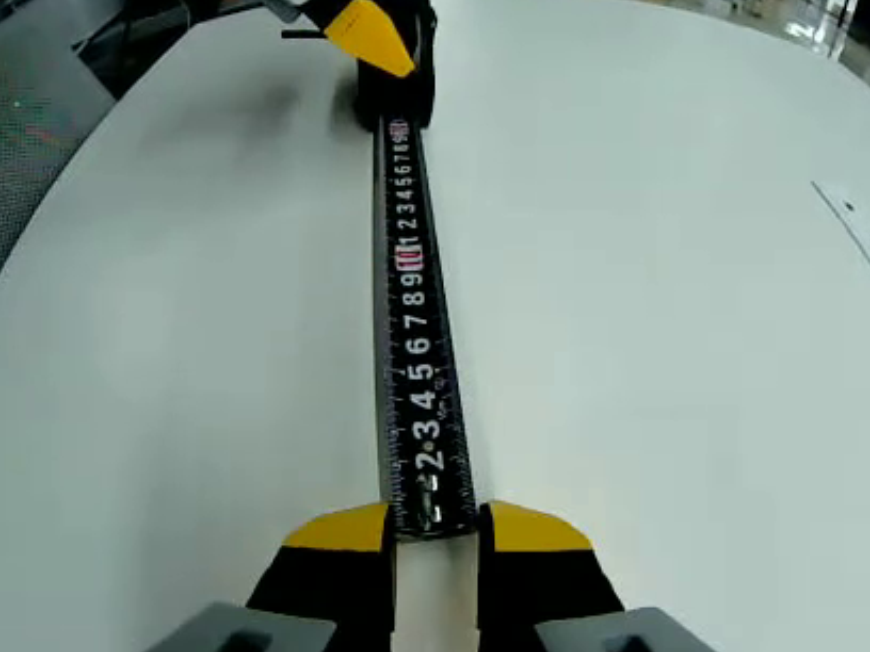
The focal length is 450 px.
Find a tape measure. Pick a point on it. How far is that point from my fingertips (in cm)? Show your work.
Where the fingertips would meet: pixel (453, 488), depth ~ 12.5 cm
Tape measure: pixel (427, 471), depth ~ 11.6 cm
Forward = object depth - fingertip depth = 11.6 - 12.5 = -0.9 cm
Right of the fingertips ~ -0.7 cm
Down from the fingertips ~ -1.0 cm
Distance = sqrt(forward**2 + right**2 + down**2) = sqrt((-0.9)**2 + (-0.7)**2 + (-1.0)**2) = 1.5 cm
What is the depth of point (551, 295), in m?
0.181
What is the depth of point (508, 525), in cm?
9.0
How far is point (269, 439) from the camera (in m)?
0.141
